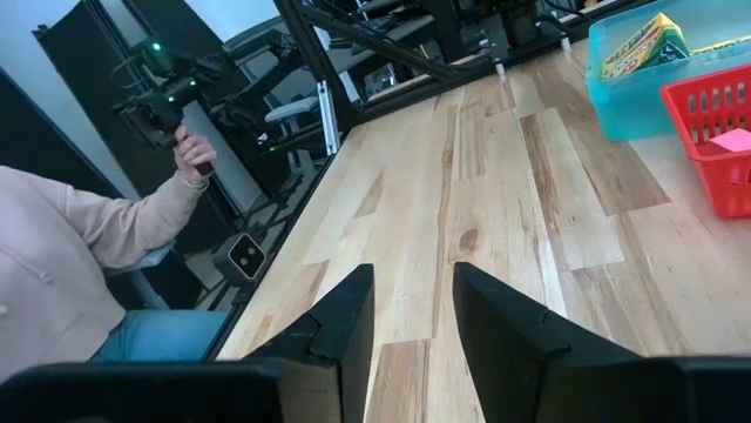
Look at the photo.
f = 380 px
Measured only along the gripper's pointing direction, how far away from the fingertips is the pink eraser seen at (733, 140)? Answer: Around 0.178 meters forward.
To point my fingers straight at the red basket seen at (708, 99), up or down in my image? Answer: Up, in its own frame.
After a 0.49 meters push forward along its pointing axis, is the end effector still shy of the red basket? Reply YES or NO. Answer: NO.
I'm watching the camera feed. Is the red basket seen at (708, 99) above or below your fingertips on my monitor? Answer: In the 2D image, the red basket seen at (708, 99) is above the fingertips.
